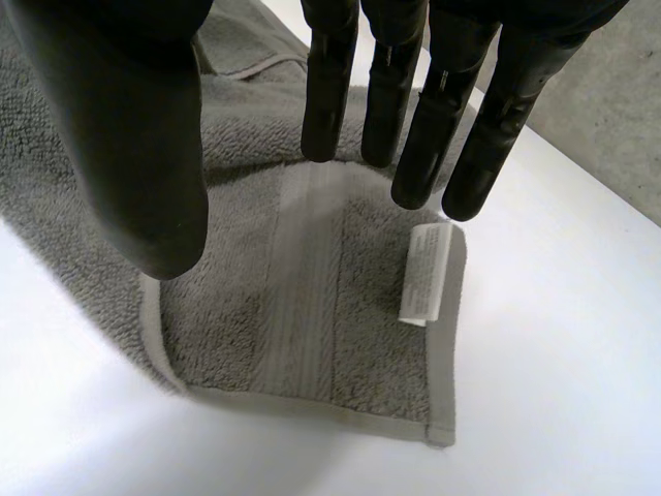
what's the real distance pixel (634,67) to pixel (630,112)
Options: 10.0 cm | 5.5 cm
5.5 cm
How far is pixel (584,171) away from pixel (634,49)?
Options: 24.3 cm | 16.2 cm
16.2 cm
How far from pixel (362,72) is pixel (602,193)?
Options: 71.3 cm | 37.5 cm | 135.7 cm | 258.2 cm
37.5 cm
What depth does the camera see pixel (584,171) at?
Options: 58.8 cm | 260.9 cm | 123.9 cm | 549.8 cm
58.8 cm
